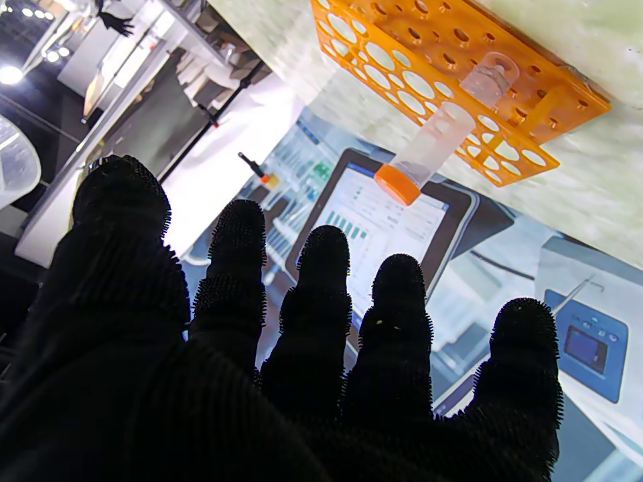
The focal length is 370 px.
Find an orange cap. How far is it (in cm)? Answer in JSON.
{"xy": [397, 185], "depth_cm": 25.4}
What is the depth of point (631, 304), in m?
0.499
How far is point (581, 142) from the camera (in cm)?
28.7
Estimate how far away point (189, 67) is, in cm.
209.1
